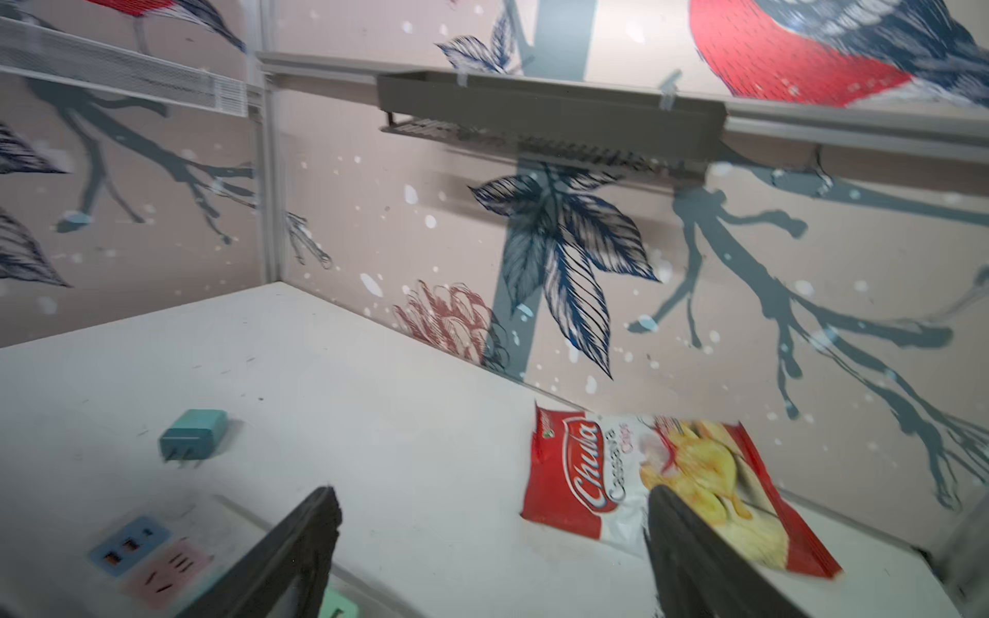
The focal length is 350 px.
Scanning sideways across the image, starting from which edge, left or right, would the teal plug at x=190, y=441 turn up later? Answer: Right
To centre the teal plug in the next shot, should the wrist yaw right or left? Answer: Left
